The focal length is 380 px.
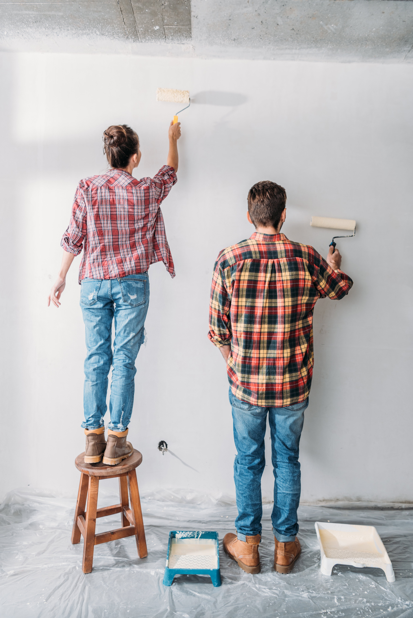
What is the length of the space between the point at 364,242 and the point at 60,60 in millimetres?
1795

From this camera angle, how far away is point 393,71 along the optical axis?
1.94m

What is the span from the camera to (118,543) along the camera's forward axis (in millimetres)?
1733

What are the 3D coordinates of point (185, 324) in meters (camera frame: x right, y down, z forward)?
(-0.11, 0.08, 1.98)

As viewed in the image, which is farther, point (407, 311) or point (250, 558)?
point (407, 311)

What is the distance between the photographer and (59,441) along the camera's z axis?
2023 millimetres

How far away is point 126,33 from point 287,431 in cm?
190

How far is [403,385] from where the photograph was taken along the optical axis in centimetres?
201

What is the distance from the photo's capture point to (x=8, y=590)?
1464 mm

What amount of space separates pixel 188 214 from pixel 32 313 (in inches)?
37.7

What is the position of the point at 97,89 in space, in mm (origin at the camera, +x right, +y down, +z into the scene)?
(-547, -1104, 1924)

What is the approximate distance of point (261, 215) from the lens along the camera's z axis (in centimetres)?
146

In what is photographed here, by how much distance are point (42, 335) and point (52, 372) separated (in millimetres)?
201

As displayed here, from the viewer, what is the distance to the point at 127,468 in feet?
5.09

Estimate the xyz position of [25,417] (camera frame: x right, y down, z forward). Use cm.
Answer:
(-95, 57, 202)

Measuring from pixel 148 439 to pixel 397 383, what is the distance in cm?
134

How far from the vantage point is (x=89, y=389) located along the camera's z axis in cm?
156

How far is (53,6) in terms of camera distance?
5.34ft

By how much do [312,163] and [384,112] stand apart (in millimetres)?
448

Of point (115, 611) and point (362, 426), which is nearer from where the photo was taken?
point (115, 611)

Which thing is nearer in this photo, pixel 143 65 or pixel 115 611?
pixel 115 611
